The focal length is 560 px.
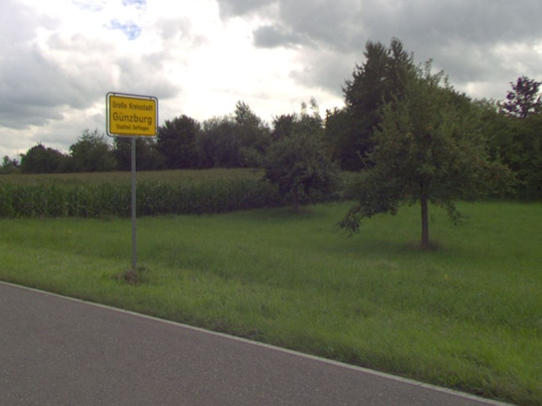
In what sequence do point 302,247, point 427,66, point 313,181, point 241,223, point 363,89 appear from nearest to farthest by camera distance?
point 427,66
point 302,247
point 241,223
point 313,181
point 363,89

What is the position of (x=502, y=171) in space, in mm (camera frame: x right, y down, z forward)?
(6011, -817, 15027)

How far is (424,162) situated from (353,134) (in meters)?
36.4

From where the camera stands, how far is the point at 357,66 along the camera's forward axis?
54.6 meters

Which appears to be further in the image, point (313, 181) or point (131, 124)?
point (313, 181)

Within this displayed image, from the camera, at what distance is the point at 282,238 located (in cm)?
2118

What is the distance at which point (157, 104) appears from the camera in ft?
30.1

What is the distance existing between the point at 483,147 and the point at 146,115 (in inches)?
434

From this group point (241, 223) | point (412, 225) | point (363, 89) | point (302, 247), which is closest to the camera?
point (302, 247)

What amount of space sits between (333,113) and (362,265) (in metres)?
45.9

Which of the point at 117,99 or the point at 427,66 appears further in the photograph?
the point at 427,66

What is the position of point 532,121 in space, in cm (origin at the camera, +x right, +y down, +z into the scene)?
(2143, -658, 4732)

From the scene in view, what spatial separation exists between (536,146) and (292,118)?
36.2 metres

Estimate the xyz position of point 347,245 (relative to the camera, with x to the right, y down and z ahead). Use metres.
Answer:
(2.42, 1.30, 18.32)

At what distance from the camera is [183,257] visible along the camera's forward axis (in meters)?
11.6

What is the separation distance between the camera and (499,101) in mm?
52487

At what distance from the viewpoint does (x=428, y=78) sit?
1616cm

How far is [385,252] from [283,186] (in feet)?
59.2

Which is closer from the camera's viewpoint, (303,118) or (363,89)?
(363,89)

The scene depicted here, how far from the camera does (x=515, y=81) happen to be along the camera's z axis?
60.3m

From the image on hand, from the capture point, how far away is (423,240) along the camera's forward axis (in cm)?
1977

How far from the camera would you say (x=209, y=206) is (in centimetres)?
3281

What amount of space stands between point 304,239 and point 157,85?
11.0 metres
